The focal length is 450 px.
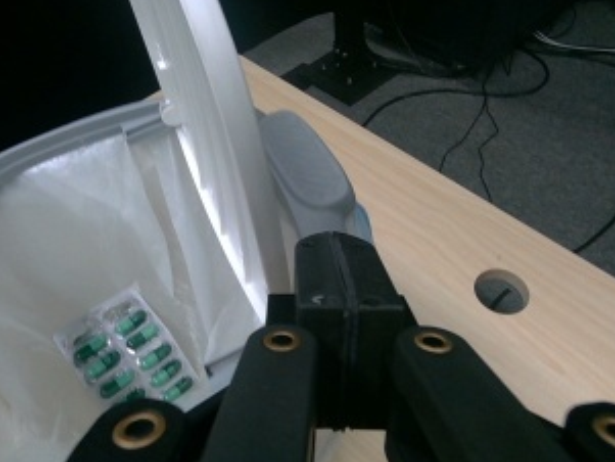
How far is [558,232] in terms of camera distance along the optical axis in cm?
134.0

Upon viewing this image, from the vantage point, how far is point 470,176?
4.883 ft

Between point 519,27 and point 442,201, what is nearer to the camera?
point 442,201

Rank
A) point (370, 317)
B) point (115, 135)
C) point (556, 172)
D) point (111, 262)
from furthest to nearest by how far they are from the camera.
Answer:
point (556, 172)
point (111, 262)
point (115, 135)
point (370, 317)

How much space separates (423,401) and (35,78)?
821mm

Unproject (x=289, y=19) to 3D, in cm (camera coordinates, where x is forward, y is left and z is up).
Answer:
(180.1, 7.7, 85.8)

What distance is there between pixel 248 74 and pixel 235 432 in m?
0.693

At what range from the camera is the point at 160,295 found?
0.292 metres

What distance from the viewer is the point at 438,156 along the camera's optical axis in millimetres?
1551

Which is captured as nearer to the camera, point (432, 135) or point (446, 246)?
point (446, 246)

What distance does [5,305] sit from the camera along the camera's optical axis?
0.235 metres

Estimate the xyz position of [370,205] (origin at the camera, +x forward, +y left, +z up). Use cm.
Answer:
(50.9, -7.1, 2.9)

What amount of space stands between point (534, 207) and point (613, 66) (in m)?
0.847

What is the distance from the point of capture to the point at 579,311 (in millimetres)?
419

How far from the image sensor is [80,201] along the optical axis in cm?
25.2

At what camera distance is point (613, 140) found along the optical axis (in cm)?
154.1

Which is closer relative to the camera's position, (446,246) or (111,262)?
(111,262)

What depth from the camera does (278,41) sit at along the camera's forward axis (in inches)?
79.28

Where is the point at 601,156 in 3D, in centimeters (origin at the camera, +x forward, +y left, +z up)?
(150.1, -96.3, 24.5)

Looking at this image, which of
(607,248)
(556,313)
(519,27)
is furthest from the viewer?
(519,27)

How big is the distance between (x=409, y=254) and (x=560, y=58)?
1798 mm

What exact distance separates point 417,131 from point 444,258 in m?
1.258

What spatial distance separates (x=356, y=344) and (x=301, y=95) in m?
0.604
